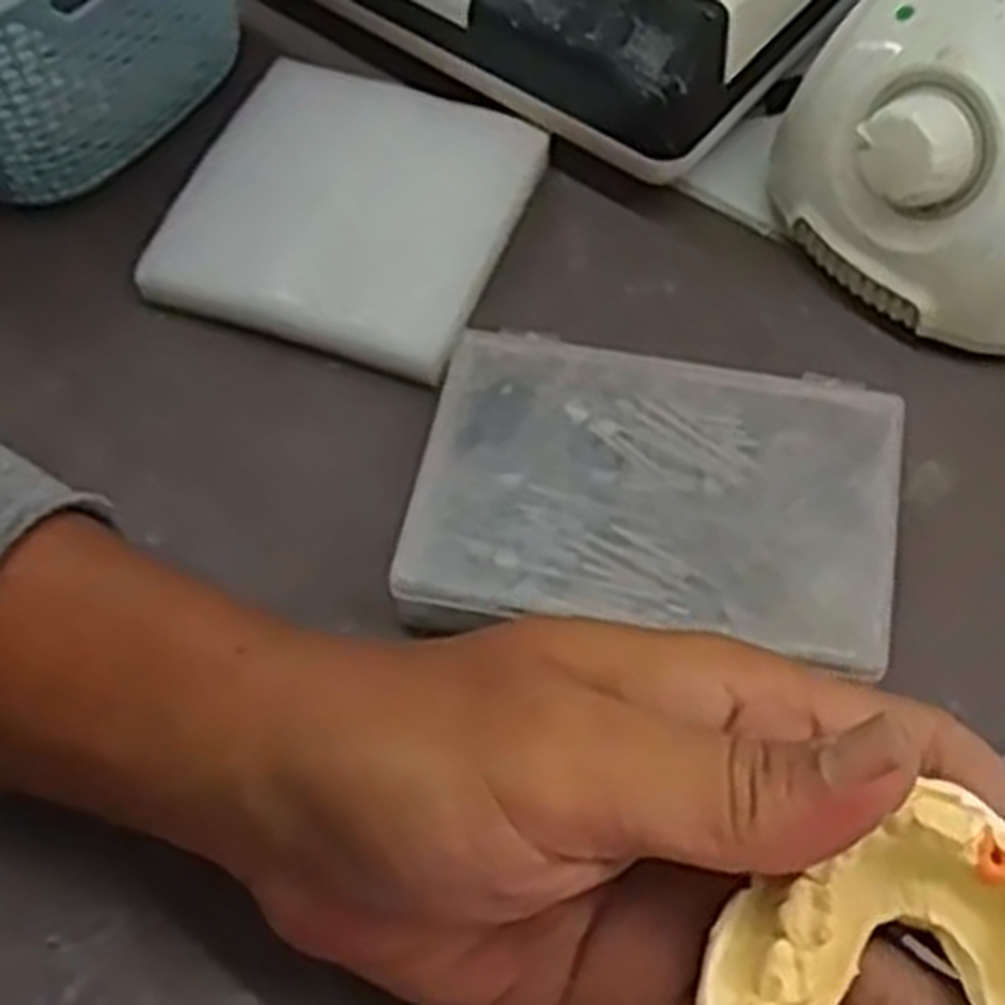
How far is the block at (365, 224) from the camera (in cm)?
39.8
